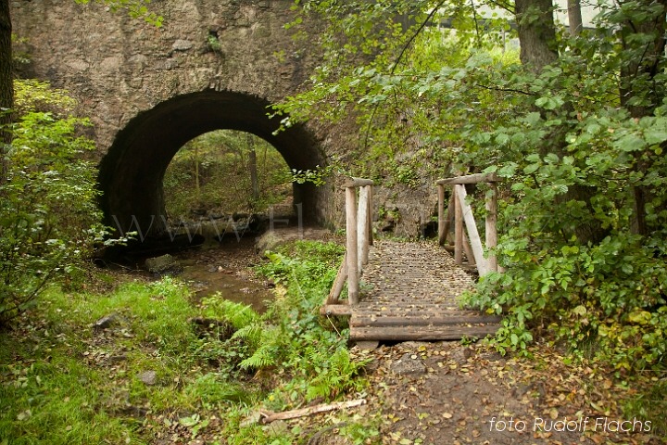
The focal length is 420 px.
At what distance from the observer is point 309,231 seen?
38.5 ft

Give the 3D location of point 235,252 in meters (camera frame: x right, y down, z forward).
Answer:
(-2.90, 0.89, 12.34)

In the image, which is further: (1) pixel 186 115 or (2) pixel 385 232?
(1) pixel 186 115

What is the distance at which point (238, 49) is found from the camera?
31.6ft

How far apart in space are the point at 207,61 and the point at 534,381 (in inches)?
360

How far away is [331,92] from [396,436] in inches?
117

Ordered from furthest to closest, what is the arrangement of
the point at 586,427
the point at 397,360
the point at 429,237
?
the point at 429,237 > the point at 397,360 > the point at 586,427

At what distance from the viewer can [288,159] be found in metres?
15.0

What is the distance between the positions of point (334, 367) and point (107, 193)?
9148mm

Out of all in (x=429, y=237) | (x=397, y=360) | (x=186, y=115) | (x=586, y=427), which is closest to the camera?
(x=586, y=427)

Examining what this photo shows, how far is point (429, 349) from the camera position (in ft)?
12.4

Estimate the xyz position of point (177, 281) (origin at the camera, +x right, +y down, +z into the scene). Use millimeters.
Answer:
(-3118, 1175, 8305)

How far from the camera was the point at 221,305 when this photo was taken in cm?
648

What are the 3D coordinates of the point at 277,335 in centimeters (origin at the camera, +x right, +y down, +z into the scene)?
(-67, 135, 499)

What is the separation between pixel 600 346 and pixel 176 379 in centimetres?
400

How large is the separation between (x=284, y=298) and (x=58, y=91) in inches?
255

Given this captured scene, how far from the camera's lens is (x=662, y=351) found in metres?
2.90

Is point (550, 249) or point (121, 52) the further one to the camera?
point (121, 52)

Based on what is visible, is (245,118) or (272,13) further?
(245,118)

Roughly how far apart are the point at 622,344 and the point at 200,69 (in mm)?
9320

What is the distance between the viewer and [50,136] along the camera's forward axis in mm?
5785

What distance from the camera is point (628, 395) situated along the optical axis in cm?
292

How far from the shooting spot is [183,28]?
946cm
